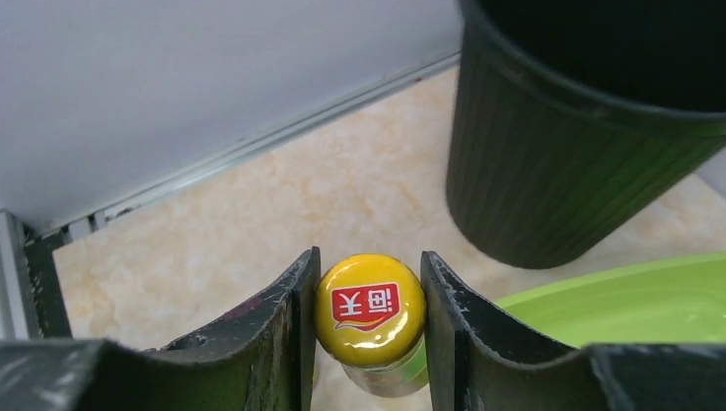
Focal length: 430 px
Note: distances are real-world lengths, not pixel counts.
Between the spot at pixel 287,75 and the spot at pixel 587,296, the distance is 44.6 centimetres.
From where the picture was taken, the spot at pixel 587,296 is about 38.6 centimetres away.
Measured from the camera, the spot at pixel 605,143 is 24.3 centimetres away.
